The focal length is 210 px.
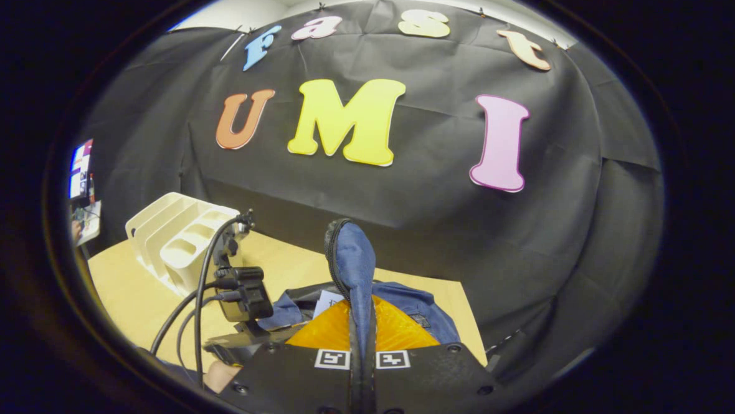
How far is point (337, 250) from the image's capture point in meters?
0.143

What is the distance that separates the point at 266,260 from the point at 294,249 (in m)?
0.128

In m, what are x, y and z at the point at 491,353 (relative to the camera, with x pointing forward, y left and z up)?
(0.519, -0.545, -0.683)

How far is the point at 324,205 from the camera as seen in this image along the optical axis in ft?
2.052

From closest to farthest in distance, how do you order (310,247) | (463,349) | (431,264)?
1. (463,349)
2. (431,264)
3. (310,247)

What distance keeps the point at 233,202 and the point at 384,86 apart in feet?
2.438

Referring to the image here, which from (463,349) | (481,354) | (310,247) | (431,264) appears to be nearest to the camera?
(463,349)

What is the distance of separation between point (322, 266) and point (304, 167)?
0.362m

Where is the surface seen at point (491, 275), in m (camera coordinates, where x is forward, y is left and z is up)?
(0.525, -0.397, -0.233)

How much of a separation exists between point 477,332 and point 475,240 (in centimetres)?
30.0

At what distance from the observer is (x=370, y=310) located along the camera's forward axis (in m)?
0.110

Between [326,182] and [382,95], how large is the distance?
0.340 m

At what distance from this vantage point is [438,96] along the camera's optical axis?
46.9 cm

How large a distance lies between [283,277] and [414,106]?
65.3 centimetres

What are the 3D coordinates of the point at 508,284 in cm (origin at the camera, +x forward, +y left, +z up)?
(49.8, -46.1, -26.6)

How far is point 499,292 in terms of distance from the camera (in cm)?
51.4

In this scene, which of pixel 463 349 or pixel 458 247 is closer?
pixel 463 349

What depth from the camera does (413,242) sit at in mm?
584

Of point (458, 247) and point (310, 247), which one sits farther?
point (310, 247)

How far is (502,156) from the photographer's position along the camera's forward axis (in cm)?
43.1

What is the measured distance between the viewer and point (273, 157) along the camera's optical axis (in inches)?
25.02

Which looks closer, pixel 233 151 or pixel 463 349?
pixel 463 349

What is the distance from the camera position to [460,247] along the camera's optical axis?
0.549 m
